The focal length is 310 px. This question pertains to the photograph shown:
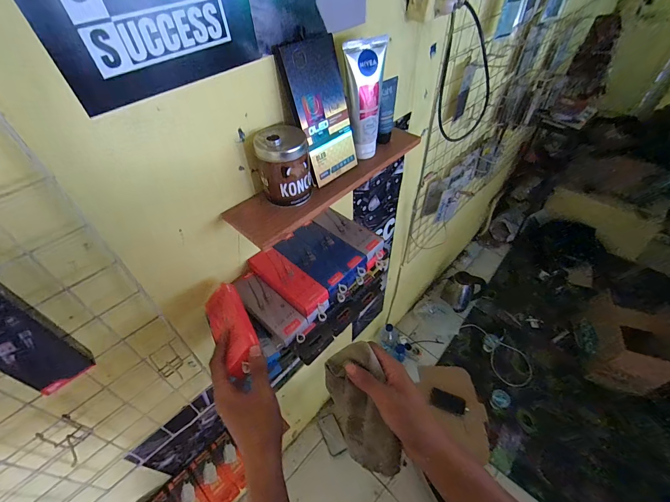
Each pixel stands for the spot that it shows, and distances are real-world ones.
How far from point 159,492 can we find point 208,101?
84.9 cm

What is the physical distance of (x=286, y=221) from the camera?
469 millimetres

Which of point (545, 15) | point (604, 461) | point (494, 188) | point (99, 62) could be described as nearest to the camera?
point (99, 62)

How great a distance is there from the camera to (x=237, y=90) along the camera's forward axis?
399mm

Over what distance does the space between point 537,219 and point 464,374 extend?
121.2 cm

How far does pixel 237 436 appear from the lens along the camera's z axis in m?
0.379

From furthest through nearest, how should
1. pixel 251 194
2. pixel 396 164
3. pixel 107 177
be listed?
pixel 396 164
pixel 251 194
pixel 107 177

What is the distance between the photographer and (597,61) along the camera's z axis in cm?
168.5

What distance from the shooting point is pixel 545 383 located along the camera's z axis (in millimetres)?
1488

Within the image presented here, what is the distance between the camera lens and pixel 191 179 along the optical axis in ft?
1.363

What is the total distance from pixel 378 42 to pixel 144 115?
33.9 centimetres

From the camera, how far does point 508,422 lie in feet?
4.566

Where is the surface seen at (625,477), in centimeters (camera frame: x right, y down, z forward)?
(109.0, 85.0, 117.1)

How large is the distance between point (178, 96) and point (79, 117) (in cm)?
10.0

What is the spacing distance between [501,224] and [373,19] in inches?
76.94

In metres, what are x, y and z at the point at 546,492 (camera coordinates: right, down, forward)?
(0.822, 0.939, 1.212)

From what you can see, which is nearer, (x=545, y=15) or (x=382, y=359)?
(x=382, y=359)

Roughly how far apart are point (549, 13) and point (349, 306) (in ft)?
3.737

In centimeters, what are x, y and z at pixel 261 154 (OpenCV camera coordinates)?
(-10.1, -13.2, 42.6)

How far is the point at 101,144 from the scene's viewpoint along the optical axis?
31.9cm

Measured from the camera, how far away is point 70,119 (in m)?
0.292

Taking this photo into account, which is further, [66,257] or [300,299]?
[300,299]

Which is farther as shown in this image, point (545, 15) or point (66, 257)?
point (545, 15)
